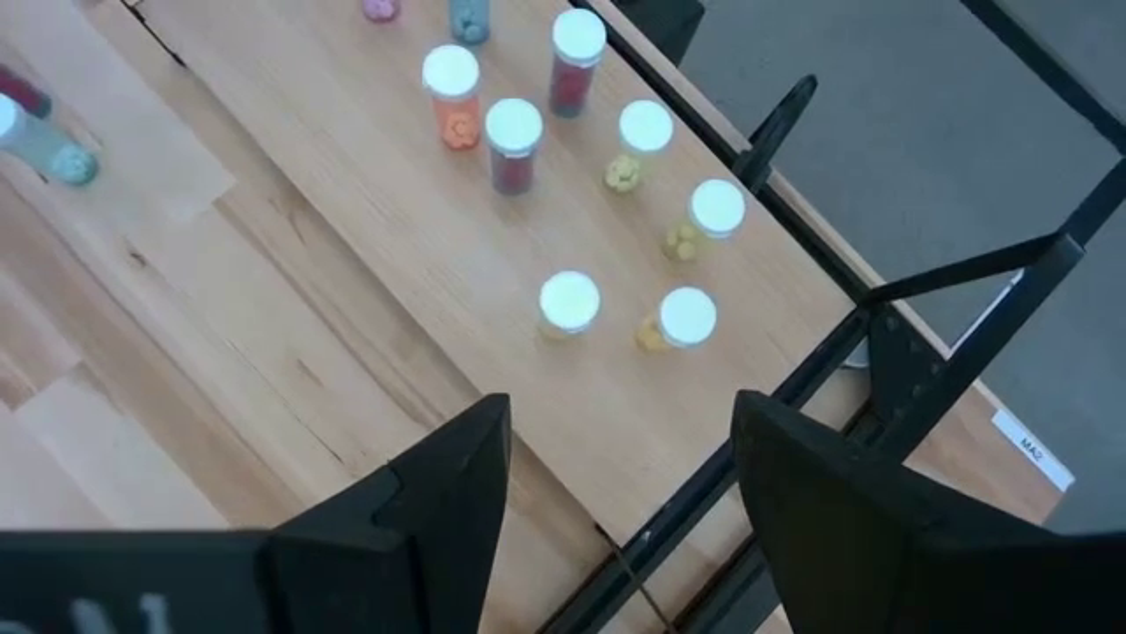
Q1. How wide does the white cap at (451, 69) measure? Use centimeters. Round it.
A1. 3 cm

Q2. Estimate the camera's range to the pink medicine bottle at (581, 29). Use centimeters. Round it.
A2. 28 cm

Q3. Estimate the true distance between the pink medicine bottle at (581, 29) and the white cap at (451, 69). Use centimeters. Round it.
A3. 7 cm

